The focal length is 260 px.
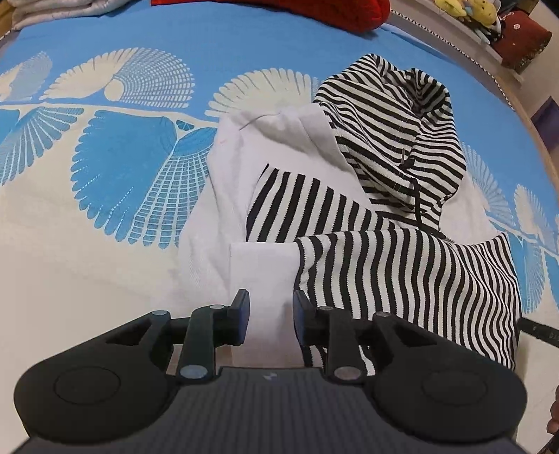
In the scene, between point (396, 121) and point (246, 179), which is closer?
point (246, 179)

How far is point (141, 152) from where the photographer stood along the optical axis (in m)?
0.246

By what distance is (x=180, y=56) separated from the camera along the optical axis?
1.060 ft

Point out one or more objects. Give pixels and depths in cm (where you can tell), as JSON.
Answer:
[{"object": "white cuff", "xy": [262, 276]}, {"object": "blue bedspread", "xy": [139, 167], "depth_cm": 23.9}]

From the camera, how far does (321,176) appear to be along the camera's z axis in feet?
0.889

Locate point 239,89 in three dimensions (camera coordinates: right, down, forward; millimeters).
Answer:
(-53, -187, 315)

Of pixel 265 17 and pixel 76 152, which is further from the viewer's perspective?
pixel 265 17

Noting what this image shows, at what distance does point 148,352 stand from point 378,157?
26.3 cm

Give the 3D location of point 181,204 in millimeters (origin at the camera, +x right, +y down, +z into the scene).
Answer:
(-93, -22, 236)

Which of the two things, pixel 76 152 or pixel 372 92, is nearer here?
pixel 76 152

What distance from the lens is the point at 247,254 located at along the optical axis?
180mm

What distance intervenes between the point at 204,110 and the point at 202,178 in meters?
0.100

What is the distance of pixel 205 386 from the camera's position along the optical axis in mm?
52

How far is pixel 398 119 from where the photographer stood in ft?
1.018

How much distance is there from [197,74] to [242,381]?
37.9 centimetres

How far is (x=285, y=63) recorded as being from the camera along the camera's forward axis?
1.193 ft

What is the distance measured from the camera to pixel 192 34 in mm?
355

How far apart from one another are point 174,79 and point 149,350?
1.165 ft
